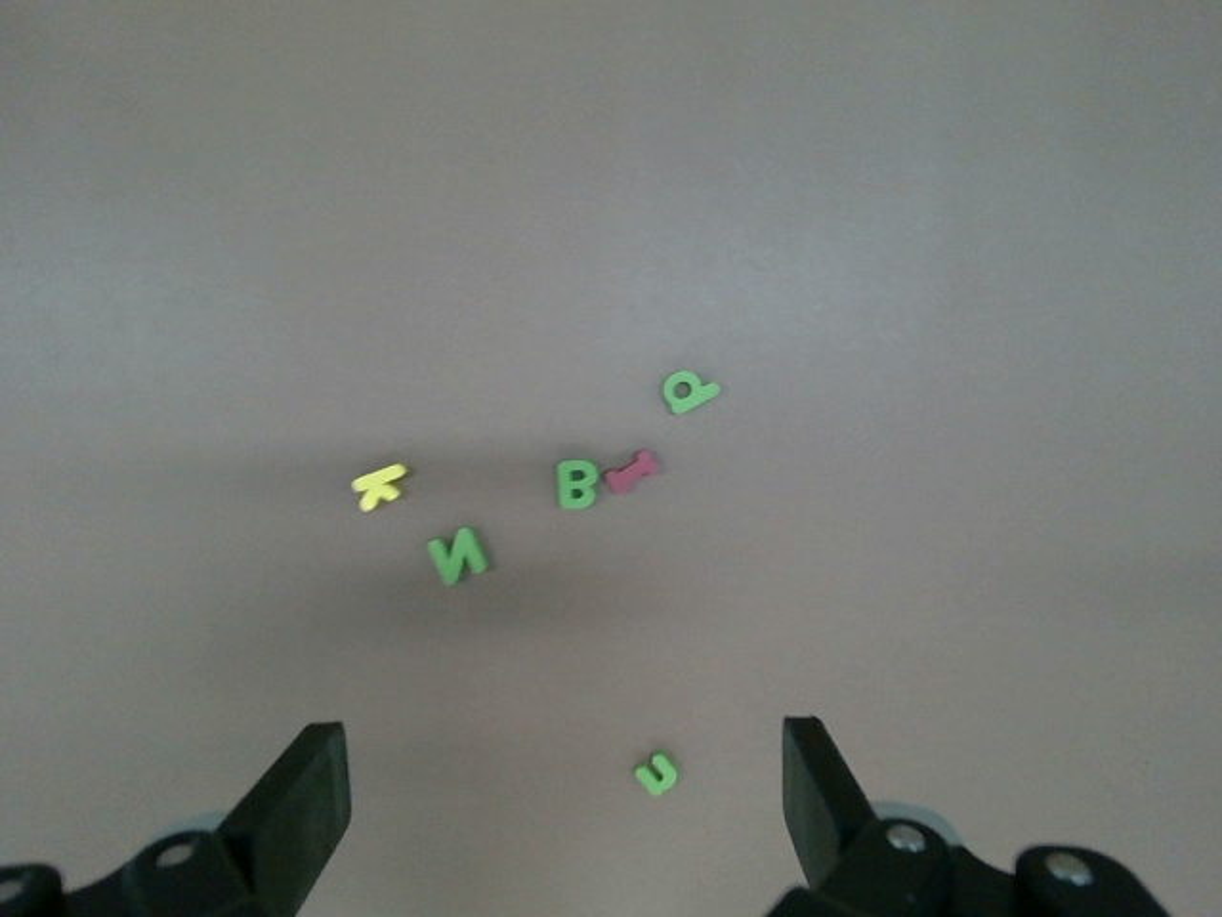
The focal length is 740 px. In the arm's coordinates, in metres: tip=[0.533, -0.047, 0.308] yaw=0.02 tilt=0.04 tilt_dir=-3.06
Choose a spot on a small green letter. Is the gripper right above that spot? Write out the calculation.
Small green letter: pixel (575, 472)
Spot straight below the gripper: (612, 496)
Gap right in the image ~ -0.023 m
Gap up in the image ~ 0.015 m
Image right, in the arm's axes = (cos(yaw), sin(yaw)) = (cos(0.02), sin(0.02)) = (1.000, 0.020)
Image up, in the arm's axes = (-sin(yaw), cos(yaw)) = (-0.020, 1.000)
Move = gap right * image right + gap up * image up = -0.023 * (1.000, 0.020) + 0.015 * (-0.020, 1.000) = (-0.023, 0.015) m
New position = tip + move = (0.533, -0.047) + (-0.023, 0.015) = (0.510, -0.032) m
Length of the move = sqrt((-0.023)**2 + 0.015**2) = 0.027 m
Lined up (within 0.02 m)? 0.027 >= 0.02, so no
